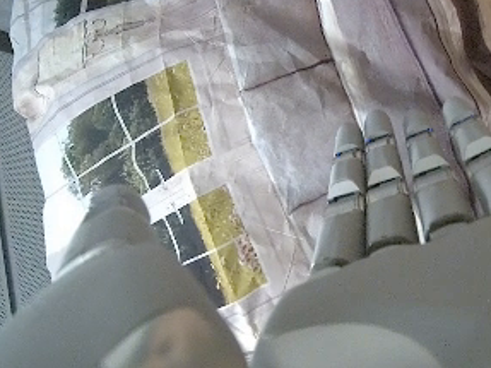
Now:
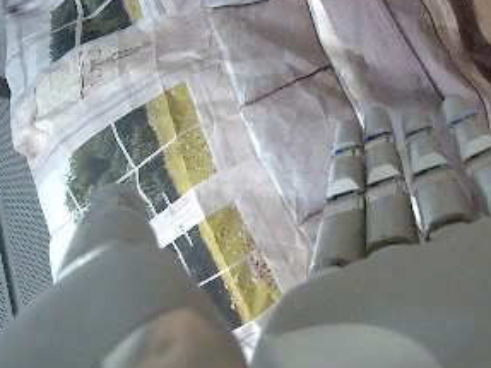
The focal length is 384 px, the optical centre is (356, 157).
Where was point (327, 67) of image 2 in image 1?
[329, 60]
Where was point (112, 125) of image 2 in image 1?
[111, 98]
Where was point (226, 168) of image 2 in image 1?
[221, 152]
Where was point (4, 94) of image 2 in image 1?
[7, 51]
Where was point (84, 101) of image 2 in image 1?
[85, 71]
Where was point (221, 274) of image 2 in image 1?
[209, 254]
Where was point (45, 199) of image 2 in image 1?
[42, 164]
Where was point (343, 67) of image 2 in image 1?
[344, 61]
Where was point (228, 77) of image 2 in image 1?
[229, 61]
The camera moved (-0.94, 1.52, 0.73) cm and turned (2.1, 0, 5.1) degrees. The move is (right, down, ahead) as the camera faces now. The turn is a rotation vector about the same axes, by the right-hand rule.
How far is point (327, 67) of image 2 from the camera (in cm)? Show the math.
In image 1: (329, 60)
Lens distortion: small, but non-square pixels can throw off triangulation
Depth by eye ≈ 56.8 cm
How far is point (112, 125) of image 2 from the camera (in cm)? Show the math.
In image 1: (111, 98)
Lens distortion: small
Without the rotation = (111, 98) rotated by (-2.1, 0, -5.1) degrees = (108, 134)
Disparity in y = 134 - 125 = 9 px, too small to triangulate
Depth by eye ≈ 57.1 cm
